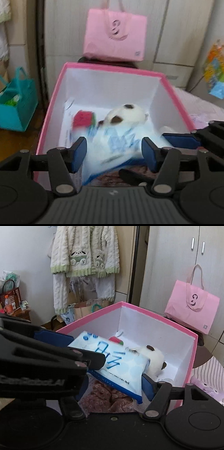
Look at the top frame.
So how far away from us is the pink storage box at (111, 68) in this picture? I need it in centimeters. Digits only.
32.1
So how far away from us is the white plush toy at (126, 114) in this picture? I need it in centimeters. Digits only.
28.3
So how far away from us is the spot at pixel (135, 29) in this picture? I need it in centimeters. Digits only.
79.6
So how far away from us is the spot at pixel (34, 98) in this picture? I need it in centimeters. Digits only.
101.9
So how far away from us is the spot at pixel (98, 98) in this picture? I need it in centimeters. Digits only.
36.4
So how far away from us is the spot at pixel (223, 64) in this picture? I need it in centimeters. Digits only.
69.0
